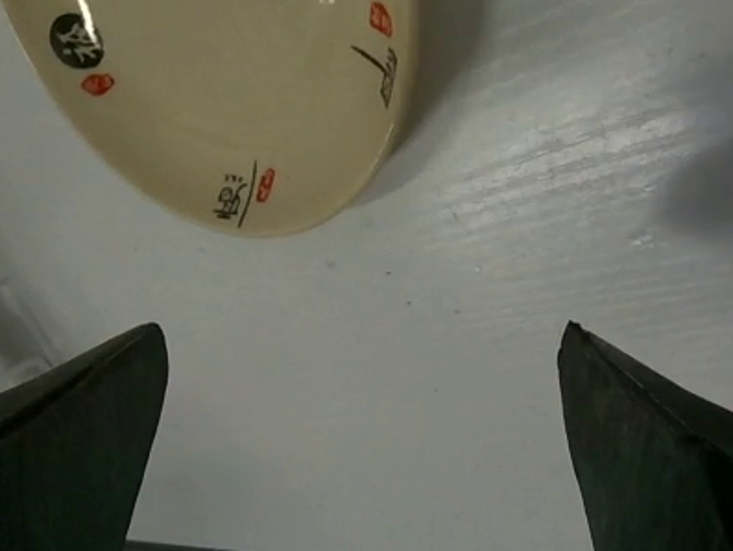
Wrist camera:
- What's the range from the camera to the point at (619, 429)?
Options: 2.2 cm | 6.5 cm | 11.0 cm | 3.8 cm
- 11.0 cm
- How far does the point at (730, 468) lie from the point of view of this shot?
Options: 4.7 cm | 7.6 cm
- 7.6 cm
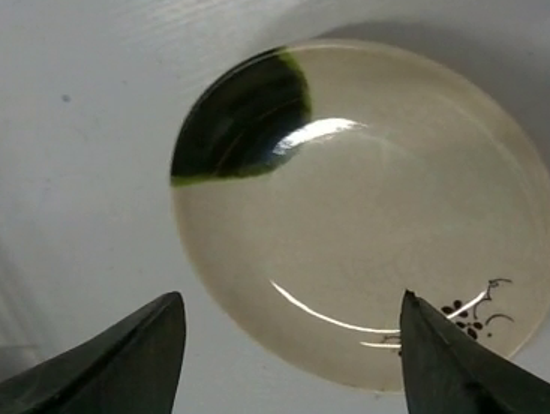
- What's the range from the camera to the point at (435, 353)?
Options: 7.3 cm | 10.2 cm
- 10.2 cm
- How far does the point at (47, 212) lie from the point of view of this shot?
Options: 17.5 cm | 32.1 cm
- 32.1 cm
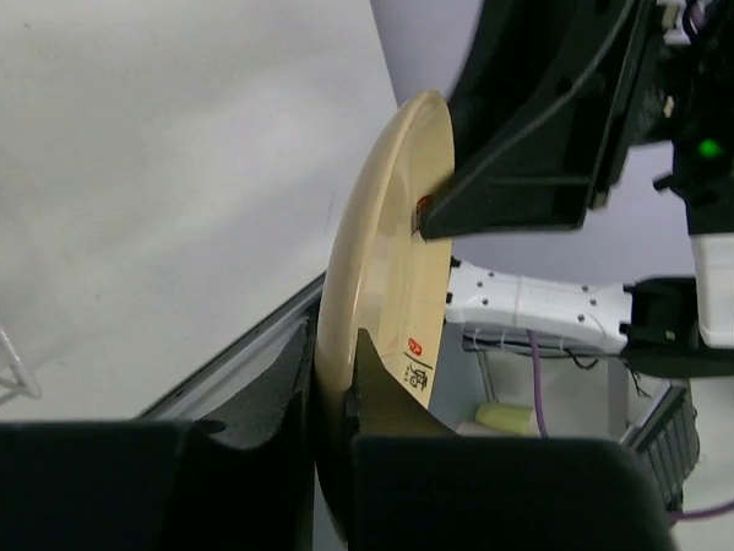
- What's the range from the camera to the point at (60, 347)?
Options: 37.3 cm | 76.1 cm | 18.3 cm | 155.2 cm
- 37.3 cm
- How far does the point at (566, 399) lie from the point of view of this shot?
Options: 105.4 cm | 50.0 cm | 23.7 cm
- 105.4 cm
